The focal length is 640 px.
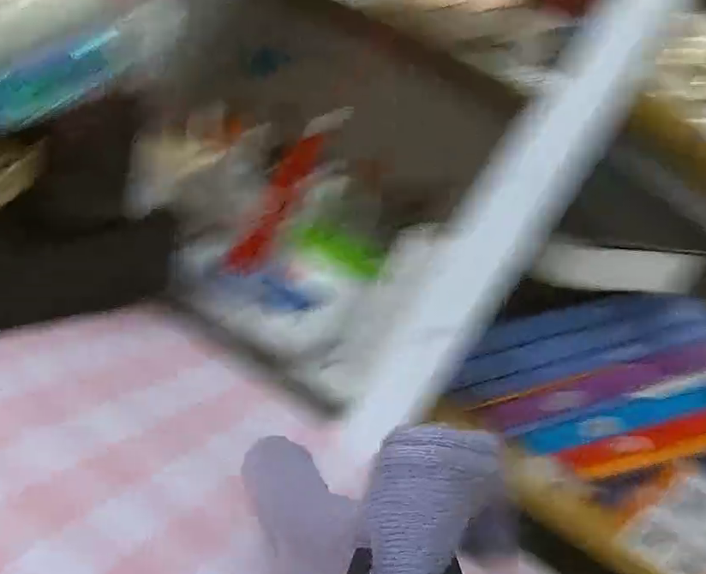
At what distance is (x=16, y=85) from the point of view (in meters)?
0.328

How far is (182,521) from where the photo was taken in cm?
27.8

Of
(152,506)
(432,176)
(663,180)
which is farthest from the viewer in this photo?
(432,176)

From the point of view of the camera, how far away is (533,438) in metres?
0.503

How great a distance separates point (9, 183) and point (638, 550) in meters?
0.517

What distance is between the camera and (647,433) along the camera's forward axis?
0.478 metres

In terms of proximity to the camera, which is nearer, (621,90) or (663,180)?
(621,90)

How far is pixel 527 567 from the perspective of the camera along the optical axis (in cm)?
40.8

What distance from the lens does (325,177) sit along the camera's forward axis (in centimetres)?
64.8

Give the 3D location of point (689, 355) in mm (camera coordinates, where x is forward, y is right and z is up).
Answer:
(472, 275, -48)

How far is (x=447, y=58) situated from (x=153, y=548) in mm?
450

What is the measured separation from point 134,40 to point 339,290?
25.7cm

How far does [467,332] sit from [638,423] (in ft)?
0.595

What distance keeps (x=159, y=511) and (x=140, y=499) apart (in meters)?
0.011

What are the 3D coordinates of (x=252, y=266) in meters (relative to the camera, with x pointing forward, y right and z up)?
(0.506, -0.080, 0.017)

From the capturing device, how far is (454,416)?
1.636 feet

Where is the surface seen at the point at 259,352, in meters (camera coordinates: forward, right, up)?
(0.539, -0.080, -0.054)

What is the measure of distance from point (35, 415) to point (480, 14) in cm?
36.9

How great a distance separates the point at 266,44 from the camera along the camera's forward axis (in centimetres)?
77.8

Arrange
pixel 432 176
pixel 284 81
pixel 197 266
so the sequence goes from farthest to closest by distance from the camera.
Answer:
pixel 284 81 → pixel 432 176 → pixel 197 266

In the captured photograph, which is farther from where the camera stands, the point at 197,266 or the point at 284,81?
the point at 284,81

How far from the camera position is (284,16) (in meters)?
0.769

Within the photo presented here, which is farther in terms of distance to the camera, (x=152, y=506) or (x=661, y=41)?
(x=661, y=41)
